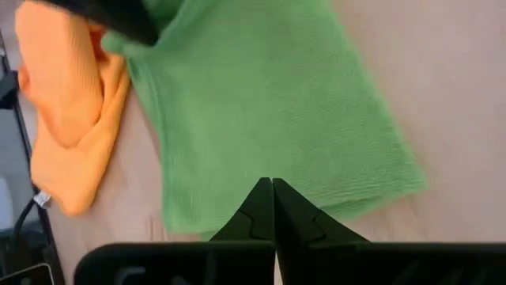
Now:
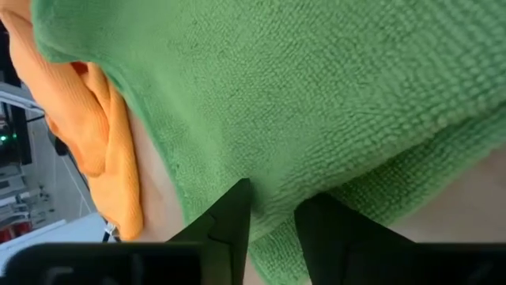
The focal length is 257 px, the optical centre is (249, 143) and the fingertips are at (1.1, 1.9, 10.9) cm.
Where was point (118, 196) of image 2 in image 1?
[76, 173]
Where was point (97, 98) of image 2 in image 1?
[103, 87]
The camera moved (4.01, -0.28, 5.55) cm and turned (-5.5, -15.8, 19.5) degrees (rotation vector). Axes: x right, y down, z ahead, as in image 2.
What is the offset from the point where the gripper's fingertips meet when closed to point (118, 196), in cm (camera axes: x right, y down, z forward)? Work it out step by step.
Same point in image 1: (76, 173)
Lens distortion: small
Without the rotation = (76, 173) rotated by (5.5, 15.8, -19.5) degrees = (178, 184)
Disparity in x = 178 - 118 = 60 px
Pixels from centre = 178 - 249 = -71 px
Depth = (focal length · move right - pixels from centre · move ahead) / disparity = (257 · 4.01 - (-71) · 5.55) / 60 = (1030.57 - (-394.05)) / 60 = 1424.62 / 60 = 23.7 cm
Right of the camera = (x - centre x) · depth / focal length = (118 - 249) · 23.7 / 257 = -12.1 cm
Down from the camera = (y - centre y) · depth / focal length = (196 - 143) · 23.7 / 257 = 4.9 cm
From the fingertips = (right, down, depth) - fingertips = (-12.1, 4.9, 23.7) - (1.1, 1.9, 10.9) = (-13.2, 3.0, 12.8) cm
Would the fingertips close on that exact spot? no
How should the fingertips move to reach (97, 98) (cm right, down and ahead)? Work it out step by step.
Same point in image 1: (103, 87)
Lens distortion: small
Without the rotation = (103, 87) rotated by (5.5, 15.8, -19.5) degrees = (171, 105)
Disparity in x = 171 - 97 = 74 px
Pixels from centre = 171 - 249 = -78 px
Depth = (focal length · move right - pixels from centre · move ahead) / disparity = (257 · 4.01 - (-78) · 5.55) / 74 = (1030.57 - (-432.9)) / 74 = 1463.47 / 74 = 19.8 cm
Right of the camera ≈ -11.9 cm
Down from the camera ≈ -3.5 cm
From the fingertips = (right, down, depth) - fingertips = (-11.9, -3.5, 19.8) - (1.1, 1.9, 10.9) = (-13.0, -5.4, 8.9) cm
Would the fingertips close on that exact spot? no
